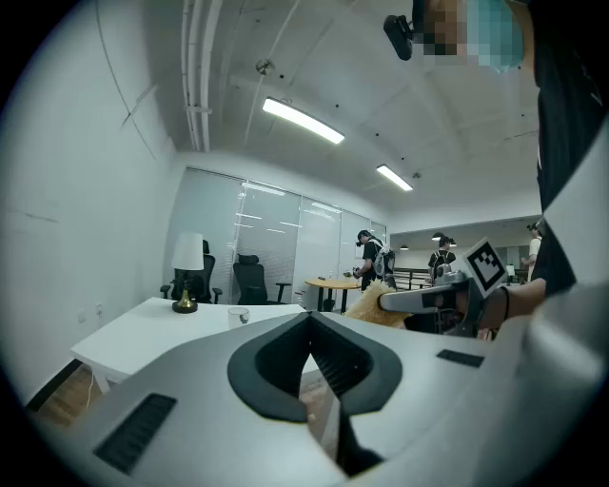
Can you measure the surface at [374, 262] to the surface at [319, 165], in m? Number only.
2.542

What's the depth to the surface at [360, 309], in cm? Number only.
18.9

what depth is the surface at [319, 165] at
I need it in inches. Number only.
124.2

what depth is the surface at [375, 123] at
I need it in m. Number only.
2.199

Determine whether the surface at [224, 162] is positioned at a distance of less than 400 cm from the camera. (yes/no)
Yes

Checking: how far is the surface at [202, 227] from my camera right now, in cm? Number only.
197.4

